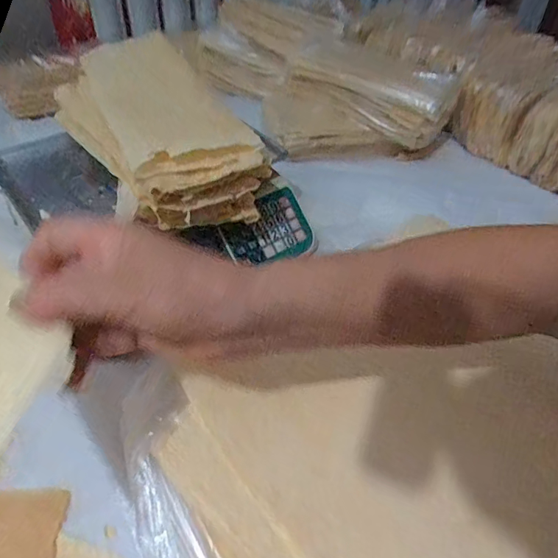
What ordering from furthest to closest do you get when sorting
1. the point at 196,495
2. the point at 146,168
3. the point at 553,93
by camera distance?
the point at 553,93
the point at 146,168
the point at 196,495

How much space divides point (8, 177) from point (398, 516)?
58.7 cm

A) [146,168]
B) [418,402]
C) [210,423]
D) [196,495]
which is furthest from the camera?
[146,168]

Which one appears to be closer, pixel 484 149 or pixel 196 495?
pixel 196 495

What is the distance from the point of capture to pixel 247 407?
0.356m

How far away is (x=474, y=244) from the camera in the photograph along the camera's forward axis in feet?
0.932

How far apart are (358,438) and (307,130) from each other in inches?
23.75

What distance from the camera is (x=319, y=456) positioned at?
1.128 ft

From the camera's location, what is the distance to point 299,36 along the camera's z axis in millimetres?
991

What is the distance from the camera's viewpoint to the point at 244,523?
0.969 ft

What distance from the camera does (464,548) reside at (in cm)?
31.1

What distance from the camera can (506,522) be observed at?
331 millimetres

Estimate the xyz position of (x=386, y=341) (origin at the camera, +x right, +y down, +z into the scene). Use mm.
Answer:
(68, 39, 289)

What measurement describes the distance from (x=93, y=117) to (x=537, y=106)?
2.372ft

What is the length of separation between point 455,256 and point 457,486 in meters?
0.189

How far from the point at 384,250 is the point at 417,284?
27 mm

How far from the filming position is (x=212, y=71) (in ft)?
3.362

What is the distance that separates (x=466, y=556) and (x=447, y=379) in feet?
0.453

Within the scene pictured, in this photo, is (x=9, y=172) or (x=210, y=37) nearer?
(x=9, y=172)

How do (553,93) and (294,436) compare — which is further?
(553,93)

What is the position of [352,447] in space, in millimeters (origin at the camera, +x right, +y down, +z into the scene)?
(57, 131, 354)

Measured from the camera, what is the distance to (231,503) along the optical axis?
0.304m

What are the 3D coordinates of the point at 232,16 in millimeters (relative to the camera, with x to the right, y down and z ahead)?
(-106, -596, 1034)
